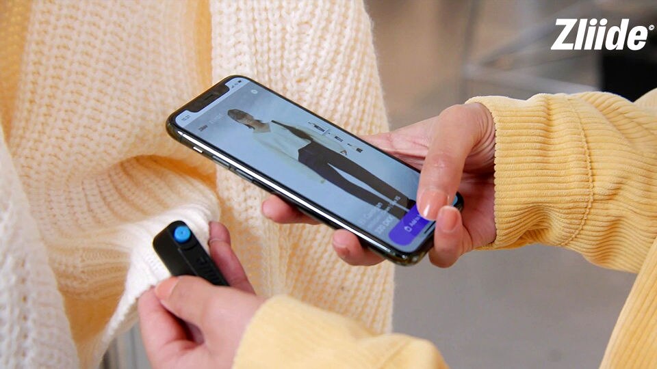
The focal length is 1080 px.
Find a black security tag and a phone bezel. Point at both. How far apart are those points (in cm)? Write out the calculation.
Black security tag: pixel (185, 254), depth ≈ 48.4 cm
Phone bezel: pixel (291, 193), depth ≈ 52.5 cm
Difference across the image ≈ 5.3 cm
Depth difference = 52.5 - 48.4 = 4.1 cm
Total distance = sqrt(difference across the image^2 + depth difference^2) = sqrt(5.3^2 + 4.1^2) = 6.7 cm
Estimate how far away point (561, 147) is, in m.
0.57
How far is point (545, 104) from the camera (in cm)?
58.5
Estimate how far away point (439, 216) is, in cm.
51.3
